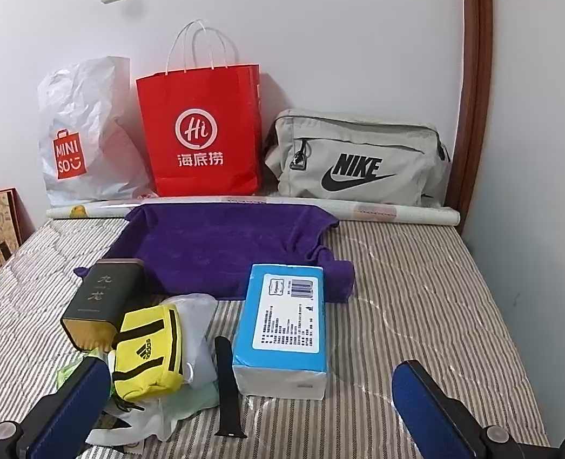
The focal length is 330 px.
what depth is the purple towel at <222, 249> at about 0.535 metres
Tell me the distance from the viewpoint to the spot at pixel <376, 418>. about 0.293 metres
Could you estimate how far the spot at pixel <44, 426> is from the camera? about 0.056 metres
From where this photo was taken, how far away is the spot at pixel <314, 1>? about 0.591 metres
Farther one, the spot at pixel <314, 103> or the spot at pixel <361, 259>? the spot at pixel <314, 103>
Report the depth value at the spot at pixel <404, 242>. about 0.573 metres
